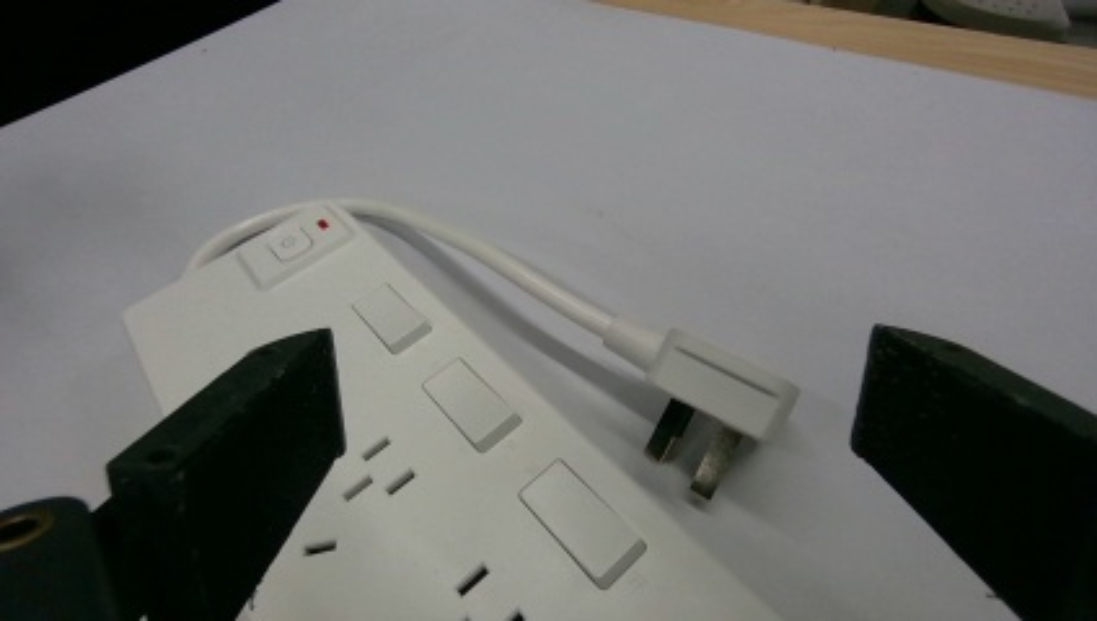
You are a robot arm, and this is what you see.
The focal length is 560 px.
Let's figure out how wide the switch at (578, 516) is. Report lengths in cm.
1.3 centimeters

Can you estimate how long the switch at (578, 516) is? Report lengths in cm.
2.8 centimeters

